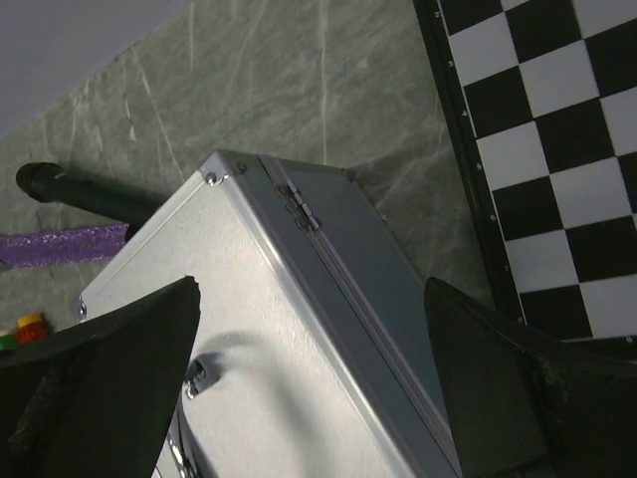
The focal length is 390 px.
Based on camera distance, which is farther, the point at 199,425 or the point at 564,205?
the point at 564,205

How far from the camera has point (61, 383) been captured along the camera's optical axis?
0.071m

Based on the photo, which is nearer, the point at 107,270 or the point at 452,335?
the point at 452,335

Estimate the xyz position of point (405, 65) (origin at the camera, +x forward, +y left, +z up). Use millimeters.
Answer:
(298, -61, 132)

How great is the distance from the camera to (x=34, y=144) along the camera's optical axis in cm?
52.7

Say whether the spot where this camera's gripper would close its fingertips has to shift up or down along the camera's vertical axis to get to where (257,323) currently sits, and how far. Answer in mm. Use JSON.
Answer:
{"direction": "down", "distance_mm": 21}

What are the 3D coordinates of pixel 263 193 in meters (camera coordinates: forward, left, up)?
(0.193, 0.031, 0.022)

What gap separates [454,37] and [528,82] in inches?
2.28

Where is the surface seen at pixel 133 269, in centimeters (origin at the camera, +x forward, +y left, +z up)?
(21.8, 10.7, -1.8)

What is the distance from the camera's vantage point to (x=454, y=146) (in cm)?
26.8

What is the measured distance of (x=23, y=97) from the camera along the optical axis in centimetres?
48.1

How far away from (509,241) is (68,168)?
0.520 meters

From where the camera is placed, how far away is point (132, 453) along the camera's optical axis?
0.098m

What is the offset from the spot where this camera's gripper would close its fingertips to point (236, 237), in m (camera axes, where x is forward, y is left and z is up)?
(0.034, 0.037, 0.018)

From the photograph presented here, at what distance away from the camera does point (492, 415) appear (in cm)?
8.9

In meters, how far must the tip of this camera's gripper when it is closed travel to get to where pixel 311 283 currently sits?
0.029

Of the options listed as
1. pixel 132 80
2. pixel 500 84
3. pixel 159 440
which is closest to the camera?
pixel 159 440

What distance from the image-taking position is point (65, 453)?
0.244 feet

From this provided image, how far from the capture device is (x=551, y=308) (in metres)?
0.252

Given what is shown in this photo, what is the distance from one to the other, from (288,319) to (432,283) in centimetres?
6.8

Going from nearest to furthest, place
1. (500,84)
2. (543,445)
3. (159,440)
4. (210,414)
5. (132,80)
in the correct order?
1. (543,445)
2. (159,440)
3. (210,414)
4. (500,84)
5. (132,80)

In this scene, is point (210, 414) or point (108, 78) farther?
point (108, 78)

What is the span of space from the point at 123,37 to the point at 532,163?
423mm

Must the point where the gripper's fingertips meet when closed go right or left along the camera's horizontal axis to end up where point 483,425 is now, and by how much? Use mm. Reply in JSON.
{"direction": "right", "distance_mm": 43}

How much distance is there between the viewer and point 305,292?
17.3 cm

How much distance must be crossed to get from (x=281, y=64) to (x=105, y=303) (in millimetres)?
242

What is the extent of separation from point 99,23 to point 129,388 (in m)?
0.429
